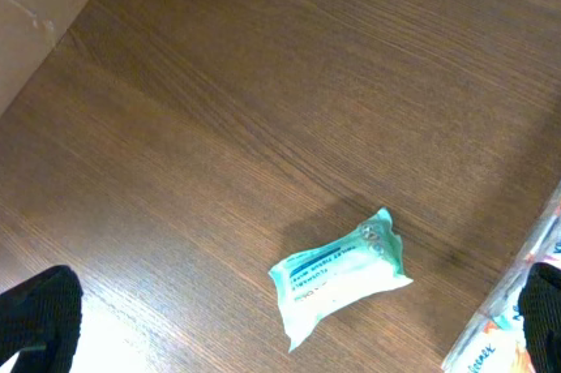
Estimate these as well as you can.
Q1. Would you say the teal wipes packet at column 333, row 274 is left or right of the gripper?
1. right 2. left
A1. 1.

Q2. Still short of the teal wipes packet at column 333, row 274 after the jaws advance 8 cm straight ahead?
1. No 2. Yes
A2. 2.

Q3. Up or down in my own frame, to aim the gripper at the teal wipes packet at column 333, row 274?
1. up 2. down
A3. 2.

